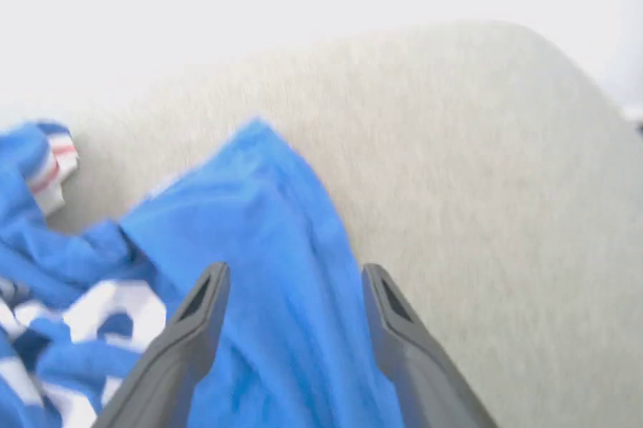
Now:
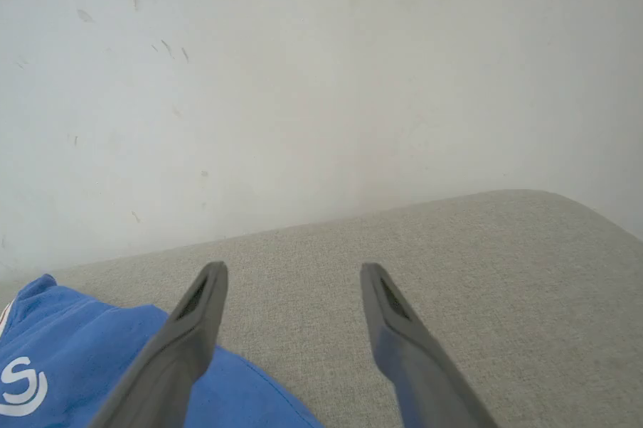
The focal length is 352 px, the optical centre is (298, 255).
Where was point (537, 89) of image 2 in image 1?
out of view
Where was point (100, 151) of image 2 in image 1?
out of view
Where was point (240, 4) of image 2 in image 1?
out of view
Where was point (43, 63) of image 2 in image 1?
out of view
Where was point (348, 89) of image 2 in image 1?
out of view
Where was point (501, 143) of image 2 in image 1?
out of view
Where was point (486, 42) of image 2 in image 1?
out of view
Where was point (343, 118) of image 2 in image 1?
out of view
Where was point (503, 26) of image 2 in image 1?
out of view
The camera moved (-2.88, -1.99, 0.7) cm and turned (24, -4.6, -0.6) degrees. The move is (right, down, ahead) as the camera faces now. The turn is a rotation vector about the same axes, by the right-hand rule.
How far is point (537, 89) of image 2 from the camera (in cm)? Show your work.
Match in image 1: out of view, so can't triangulate
Estimated depth ≈ 43.8 cm
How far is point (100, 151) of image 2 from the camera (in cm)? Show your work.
Match in image 1: out of view, so can't triangulate
Estimated depth ≈ 47.4 cm
